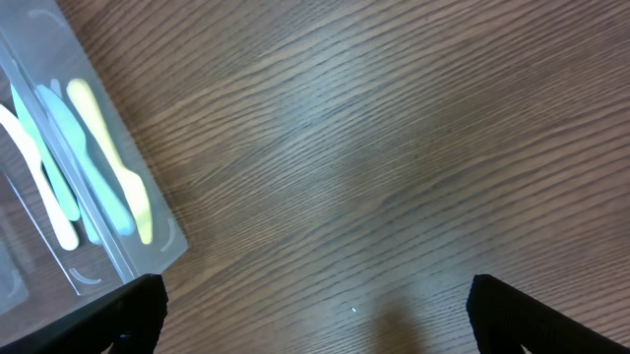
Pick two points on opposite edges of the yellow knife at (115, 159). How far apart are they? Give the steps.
Physical size ≈ 16.5 cm
Edge pixels: (75, 79), (152, 231)
Apparent size = √((152 - 75)² + (231 - 79)²) = 170 px
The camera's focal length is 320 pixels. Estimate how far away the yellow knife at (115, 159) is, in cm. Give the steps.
Depth = focal length · physical size / apparent size = 320 · 16.5 / 170 = 31.1 cm
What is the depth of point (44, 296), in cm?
37.5
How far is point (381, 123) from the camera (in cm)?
28.0
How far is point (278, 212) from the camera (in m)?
0.31
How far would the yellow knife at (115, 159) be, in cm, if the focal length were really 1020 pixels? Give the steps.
Depth = focal length · physical size / apparent size = 1020 · 16.5 / 170 = 99.0 cm
